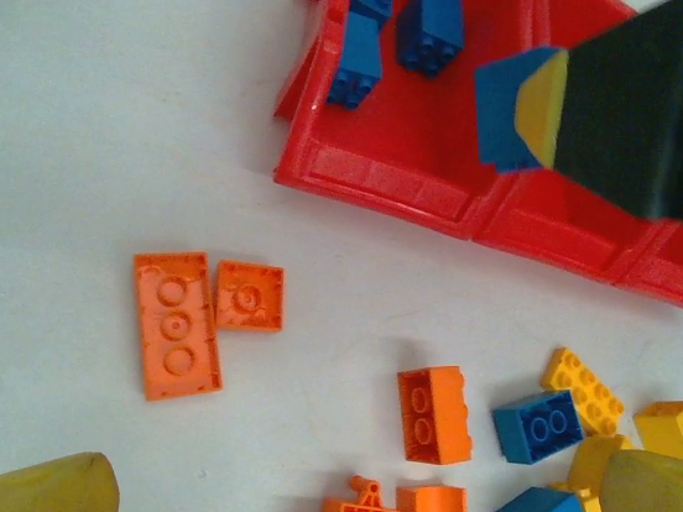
how far from the small orange square at 248,302 are the gripper tips right now
Tell me briefly. -> Approximately 153 mm.
Tell me the distance between the camera and the yellow brick at 674,429. Tell me briefly. -> 326 mm.
Is the orange brick at 171,281 positioned to the left or right of the gripper in this frame? Tell me briefly. -> Going by the photo, left.
In the direction the gripper is pointing, how far off is the orange brick at 171,281? Tell me briefly. -> The orange brick at 171,281 is 132 mm ahead.
Left of the end effector or right of it, where's the yellow brick at 674,429? Tell me briefly. -> Right, judging by the image.
